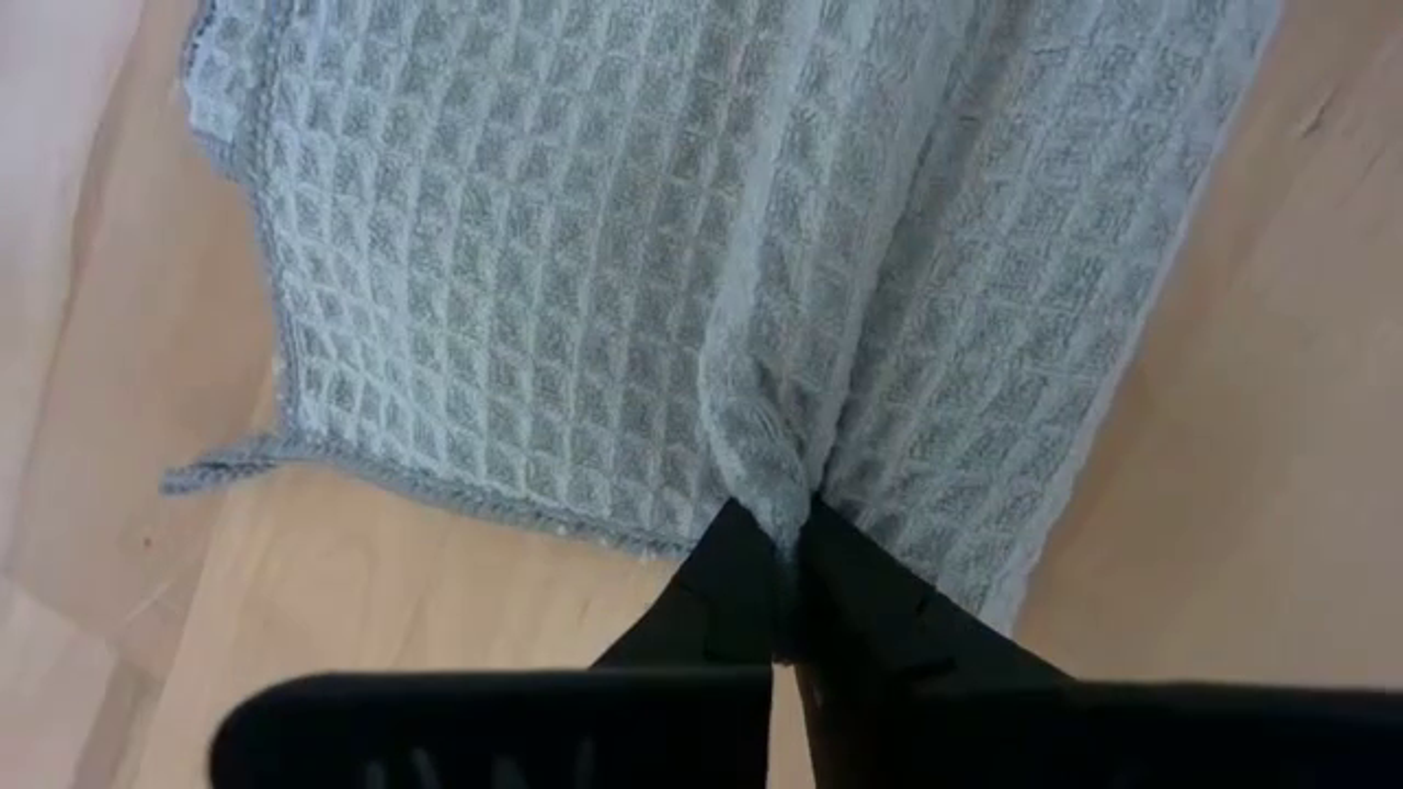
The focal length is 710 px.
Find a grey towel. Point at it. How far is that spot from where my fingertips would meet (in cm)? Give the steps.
Where the fingertips would meet: at (773, 525), depth ~ 11.0 cm
Grey towel: at (709, 250), depth ~ 11.2 cm
Forward = object depth - fingertip depth = 11.2 - 11.0 = 0.2 cm
Right of the fingertips ~ -1.0 cm
Down from the fingertips ~ -4.3 cm
Distance = sqrt(forward**2 + right**2 + down**2) = sqrt(0.2**2 + (-1.0)**2 + (-4.3)**2) = 4.4 cm
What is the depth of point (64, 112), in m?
0.14
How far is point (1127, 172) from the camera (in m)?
0.10
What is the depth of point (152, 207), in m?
0.14
